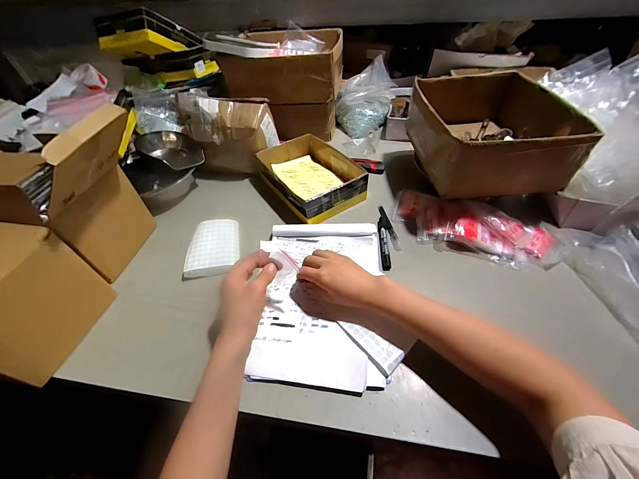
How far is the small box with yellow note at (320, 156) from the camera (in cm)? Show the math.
Edge pixels: (279, 198), (353, 161)
Real span across the line of sight ≈ 20.6 cm
Span in pixels = √((353 − 279)² + (198 − 161)²) = 83 px
Focal length ≈ 270 px
Depth = focal length × real span / span in pixels = 270 × 20.6 / 83 = 67.0 cm
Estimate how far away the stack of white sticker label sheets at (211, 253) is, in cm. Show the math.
Edge pixels: (211, 220), (211, 276)
Real span across the line of sight ≈ 11.8 cm
Span in pixels = 276 − 220 = 56 px
Depth = focal length × real span / span in pixels = 270 × 11.8 / 56 = 56.9 cm
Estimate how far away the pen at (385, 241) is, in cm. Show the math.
Edge pixels: (380, 218), (387, 271)
Real span across the line of sight ≈ 11.0 cm
Span in pixels = √((387 − 380)² + (271 − 218)²) = 53 px
Depth = focal length × real span / span in pixels = 270 × 11.0 / 53 = 56.0 cm
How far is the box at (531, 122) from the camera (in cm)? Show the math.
Edge pixels: (409, 141), (598, 128)
Real span across the line of sight ≈ 41.0 cm
Span in pixels = √((598 − 409)² + (141 − 128)²) = 189 px
Depth = focal length × real span / span in pixels = 270 × 41.0 / 189 = 58.6 cm
